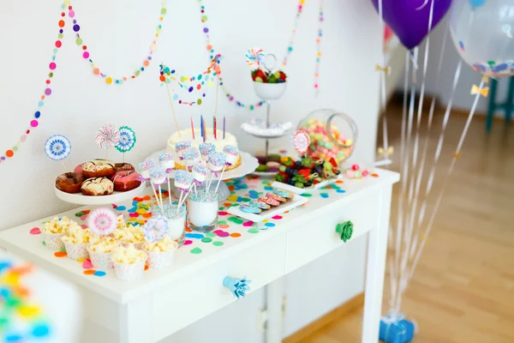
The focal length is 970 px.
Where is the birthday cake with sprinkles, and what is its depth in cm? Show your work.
Pixel: (199, 142)
Edges: (167, 144), (236, 143)
Apparent span = √((236 - 167)² + (144 - 143)²) = 69 px
Real span ≈ 19.2 cm
Distance = focal length · real span / apparent span = 970 · 19.2 / 69 = 269.9 cm
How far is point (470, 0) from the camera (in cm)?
305.5
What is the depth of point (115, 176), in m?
2.468
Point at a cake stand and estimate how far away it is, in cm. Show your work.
Pixel: (227, 175)
Edges: (146, 159), (253, 171)
Apparent span = √((253 - 146)² + (171 - 159)²) = 108 px
Real span ≈ 29.8 cm
Distance = focal length · real span / apparent span = 970 · 29.8 / 108 = 267.6 cm
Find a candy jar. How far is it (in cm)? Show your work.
Pixel: (330, 135)
Edges: (305, 117), (352, 152)
Apparent span = √((352 - 305)² + (152 - 117)²) = 59 px
Real span ≈ 18.1 cm
Distance = focal length · real span / apparent span = 970 · 18.1 / 59 = 297.6 cm
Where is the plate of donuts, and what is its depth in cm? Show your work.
Pixel: (99, 183)
Edges: (54, 187), (145, 182)
Apparent span = √((145 - 54)² + (187 - 182)²) = 91 px
Real span ≈ 22.8 cm
Distance = focal length · real span / apparent span = 970 · 22.8 / 91 = 243.0 cm
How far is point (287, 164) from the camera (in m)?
2.831
